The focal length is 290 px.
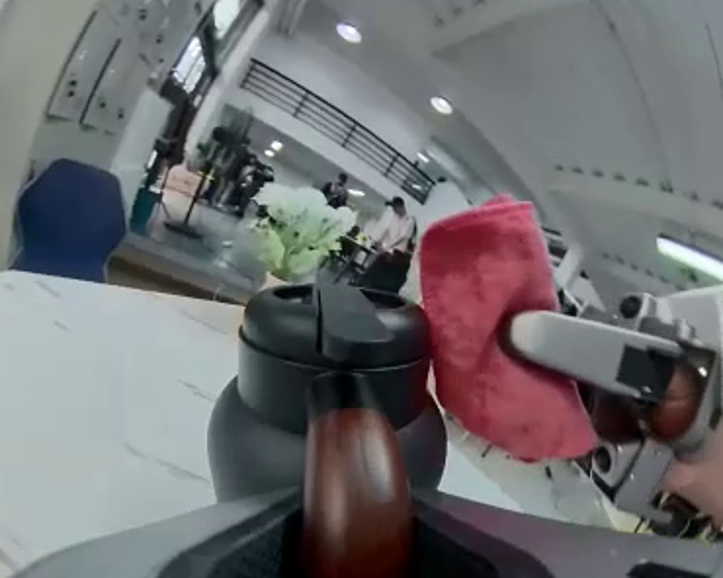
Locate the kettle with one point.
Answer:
(270,432)

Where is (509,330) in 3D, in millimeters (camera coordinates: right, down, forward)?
(75, 20, 141)

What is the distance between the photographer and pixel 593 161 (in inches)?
98.65

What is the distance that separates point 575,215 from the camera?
352.8 centimetres

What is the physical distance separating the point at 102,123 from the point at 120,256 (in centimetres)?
103.5

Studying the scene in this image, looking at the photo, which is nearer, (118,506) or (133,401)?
(118,506)

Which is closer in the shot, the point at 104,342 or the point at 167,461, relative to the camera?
the point at 167,461

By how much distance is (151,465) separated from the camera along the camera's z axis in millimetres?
196

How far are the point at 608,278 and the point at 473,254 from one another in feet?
18.266

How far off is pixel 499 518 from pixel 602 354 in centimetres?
11.2

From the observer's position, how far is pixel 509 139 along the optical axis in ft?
9.513

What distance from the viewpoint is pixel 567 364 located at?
129 mm

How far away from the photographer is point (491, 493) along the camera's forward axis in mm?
457

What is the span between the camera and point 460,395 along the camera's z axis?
0.148m

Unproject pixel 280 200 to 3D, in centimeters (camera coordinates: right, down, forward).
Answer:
(-13.2, -15.0, 47.8)

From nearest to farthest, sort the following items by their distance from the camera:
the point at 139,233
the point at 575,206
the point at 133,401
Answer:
the point at 133,401 → the point at 139,233 → the point at 575,206

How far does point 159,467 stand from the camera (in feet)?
0.653

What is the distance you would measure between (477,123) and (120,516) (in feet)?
11.437
